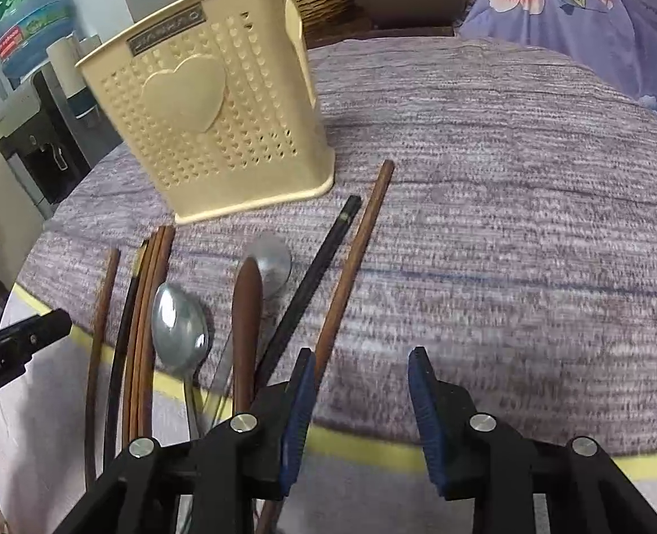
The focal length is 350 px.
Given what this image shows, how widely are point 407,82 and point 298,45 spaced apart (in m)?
0.20

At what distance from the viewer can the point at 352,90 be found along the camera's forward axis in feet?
1.15

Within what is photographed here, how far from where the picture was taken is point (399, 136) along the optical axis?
26.4cm

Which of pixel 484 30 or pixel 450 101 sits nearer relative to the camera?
pixel 450 101

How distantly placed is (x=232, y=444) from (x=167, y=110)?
19.4 cm

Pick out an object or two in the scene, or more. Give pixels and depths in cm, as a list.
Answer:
- steel spoon (179, 324): 17.3 cm
- cream perforated utensil holder (209, 119): 19.1 cm
- black chopstick (316, 278): 18.7 cm
- wooden-handled spoon (246, 300): 16.2 cm

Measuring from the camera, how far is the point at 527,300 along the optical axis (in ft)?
0.48

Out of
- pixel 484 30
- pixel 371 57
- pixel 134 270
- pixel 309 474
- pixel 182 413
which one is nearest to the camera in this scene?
pixel 309 474

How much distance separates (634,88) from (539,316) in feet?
2.54

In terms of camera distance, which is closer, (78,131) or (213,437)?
(213,437)

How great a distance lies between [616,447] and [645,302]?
0.08 metres

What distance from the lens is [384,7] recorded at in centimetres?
52.7

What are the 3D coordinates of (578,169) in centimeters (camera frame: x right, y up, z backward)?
(17.2, 7.0, -19.0)

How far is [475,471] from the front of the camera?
0.195 feet

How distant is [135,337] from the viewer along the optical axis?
19.1cm

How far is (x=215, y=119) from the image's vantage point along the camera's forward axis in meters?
0.19

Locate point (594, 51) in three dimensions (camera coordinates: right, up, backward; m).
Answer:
(0.497, 0.425, -0.422)

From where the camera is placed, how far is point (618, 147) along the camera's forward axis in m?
0.19
